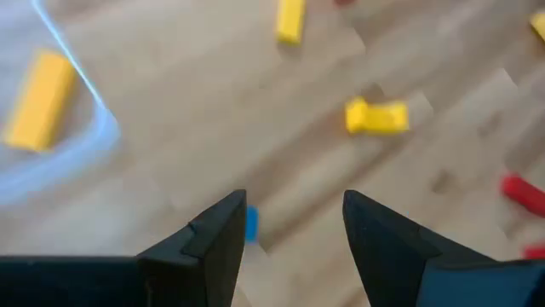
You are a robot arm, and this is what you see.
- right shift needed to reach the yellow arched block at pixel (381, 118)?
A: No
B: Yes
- B
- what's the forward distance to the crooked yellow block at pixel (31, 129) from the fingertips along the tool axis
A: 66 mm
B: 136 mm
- B
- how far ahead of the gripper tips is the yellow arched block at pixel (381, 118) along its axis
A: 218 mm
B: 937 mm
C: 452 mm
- A
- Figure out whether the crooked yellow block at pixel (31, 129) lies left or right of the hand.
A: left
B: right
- A
